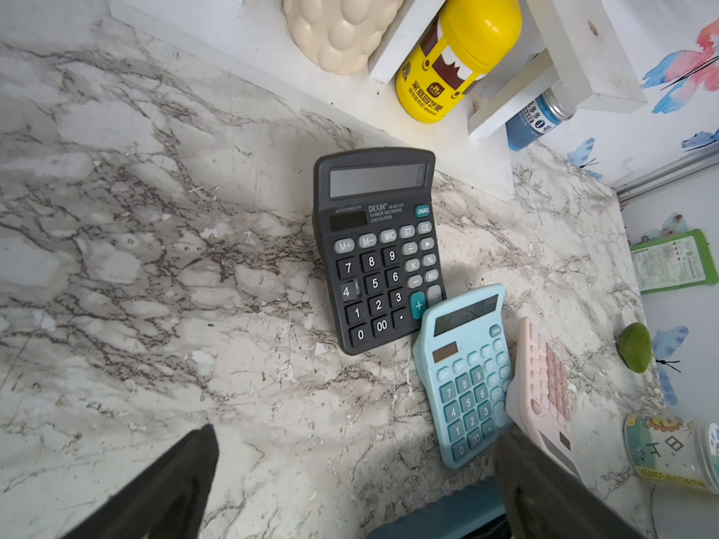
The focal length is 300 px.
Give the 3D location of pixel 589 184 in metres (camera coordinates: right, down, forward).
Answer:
(0.457, -0.159, 0.613)

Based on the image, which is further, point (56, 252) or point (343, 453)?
point (343, 453)

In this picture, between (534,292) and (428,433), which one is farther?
(534,292)

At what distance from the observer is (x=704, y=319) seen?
57.1 centimetres

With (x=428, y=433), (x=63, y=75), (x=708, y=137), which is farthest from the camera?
(x=708, y=137)

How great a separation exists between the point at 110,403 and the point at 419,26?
37.8 cm

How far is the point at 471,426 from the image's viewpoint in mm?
288

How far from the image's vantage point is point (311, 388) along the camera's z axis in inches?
9.44

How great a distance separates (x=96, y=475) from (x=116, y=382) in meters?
0.05

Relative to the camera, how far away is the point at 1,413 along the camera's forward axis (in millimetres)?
156

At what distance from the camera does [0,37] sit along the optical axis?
0.20 metres

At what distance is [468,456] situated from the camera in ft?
0.94

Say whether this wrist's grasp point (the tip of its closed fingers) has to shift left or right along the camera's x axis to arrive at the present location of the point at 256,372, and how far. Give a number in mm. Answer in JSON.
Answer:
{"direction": "left", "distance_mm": 75}

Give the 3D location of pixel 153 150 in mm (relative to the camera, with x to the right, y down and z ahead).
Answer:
(-156, -84, 226)

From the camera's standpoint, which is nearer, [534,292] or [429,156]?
[429,156]

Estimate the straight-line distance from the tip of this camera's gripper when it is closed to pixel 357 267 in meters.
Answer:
0.15

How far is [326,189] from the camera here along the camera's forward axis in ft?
0.72

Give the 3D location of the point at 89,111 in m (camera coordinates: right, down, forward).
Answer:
(-0.191, -0.104, 0.211)

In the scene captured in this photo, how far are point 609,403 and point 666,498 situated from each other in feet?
0.43

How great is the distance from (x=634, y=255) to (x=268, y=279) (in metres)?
0.80

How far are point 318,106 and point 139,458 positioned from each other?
0.998 ft

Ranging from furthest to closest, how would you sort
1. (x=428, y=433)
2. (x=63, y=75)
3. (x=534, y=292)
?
(x=534, y=292) > (x=428, y=433) > (x=63, y=75)

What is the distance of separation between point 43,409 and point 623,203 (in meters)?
0.98

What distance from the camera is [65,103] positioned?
206mm

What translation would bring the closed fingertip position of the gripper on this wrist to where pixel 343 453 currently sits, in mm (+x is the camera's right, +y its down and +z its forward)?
(-11, 86, 145)

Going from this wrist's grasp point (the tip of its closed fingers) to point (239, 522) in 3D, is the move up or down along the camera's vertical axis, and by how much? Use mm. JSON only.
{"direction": "down", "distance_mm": 103}

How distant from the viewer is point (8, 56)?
0.645ft
